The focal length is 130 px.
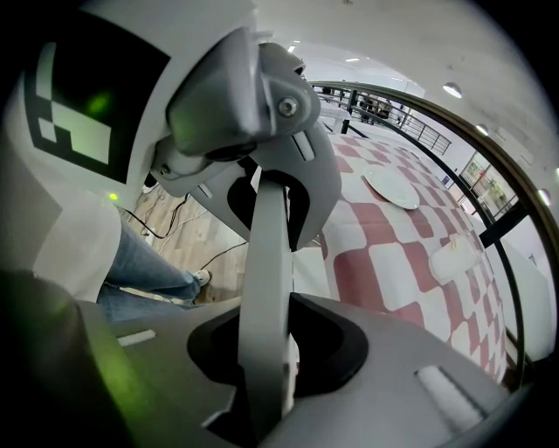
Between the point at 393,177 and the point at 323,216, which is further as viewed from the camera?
the point at 393,177

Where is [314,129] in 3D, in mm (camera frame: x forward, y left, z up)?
(62, -19, 54)

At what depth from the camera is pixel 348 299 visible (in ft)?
0.46

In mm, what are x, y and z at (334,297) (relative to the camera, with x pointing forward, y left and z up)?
(159, -75, -94)

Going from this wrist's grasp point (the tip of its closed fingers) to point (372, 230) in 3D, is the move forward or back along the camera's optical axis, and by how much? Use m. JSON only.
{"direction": "forward", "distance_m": 0.072}

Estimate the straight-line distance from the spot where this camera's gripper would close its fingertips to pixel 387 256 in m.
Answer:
0.17

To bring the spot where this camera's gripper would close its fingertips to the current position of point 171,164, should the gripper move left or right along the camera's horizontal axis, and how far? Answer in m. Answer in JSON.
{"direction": "left", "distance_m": 0.057}

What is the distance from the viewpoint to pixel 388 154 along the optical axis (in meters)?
0.36

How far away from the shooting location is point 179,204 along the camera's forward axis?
3.915 feet

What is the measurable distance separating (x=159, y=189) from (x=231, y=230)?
134.7cm

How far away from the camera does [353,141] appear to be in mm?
394

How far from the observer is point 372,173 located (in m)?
0.26

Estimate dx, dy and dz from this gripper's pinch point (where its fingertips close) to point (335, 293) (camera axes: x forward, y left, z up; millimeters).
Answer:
(53, -82, -36)

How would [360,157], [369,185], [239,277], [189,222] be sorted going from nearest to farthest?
1. [369,185]
2. [360,157]
3. [239,277]
4. [189,222]

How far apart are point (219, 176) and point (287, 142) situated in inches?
2.17

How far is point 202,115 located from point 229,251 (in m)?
0.99

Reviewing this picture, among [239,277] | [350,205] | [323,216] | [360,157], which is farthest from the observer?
[239,277]

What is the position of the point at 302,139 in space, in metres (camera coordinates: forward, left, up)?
(0.066, -0.013, 0.050)

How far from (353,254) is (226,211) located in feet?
0.53

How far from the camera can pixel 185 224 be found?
41.66 inches

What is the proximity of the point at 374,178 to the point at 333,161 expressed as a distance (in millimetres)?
263

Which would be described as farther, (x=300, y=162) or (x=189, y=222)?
(x=189, y=222)

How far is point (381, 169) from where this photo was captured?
0.913 feet

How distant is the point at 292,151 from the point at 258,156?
0.069 ft

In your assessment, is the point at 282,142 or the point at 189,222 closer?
the point at 282,142

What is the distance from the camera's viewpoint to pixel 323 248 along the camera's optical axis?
0.677ft

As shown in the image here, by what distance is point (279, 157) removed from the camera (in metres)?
0.07
